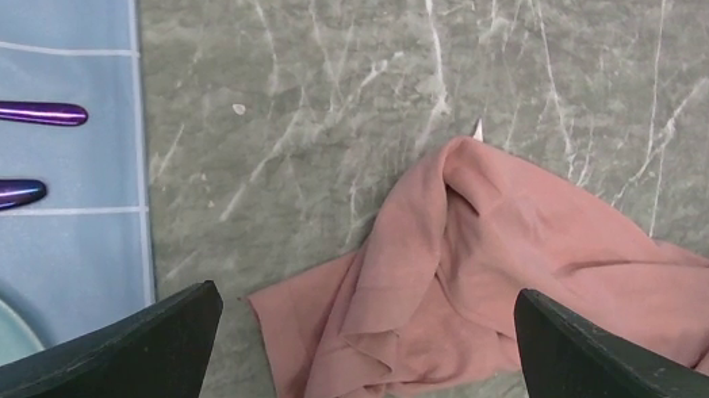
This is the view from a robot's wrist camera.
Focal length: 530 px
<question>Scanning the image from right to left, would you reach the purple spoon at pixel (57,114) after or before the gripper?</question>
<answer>after</answer>
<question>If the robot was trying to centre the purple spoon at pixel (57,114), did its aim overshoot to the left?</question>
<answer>no</answer>
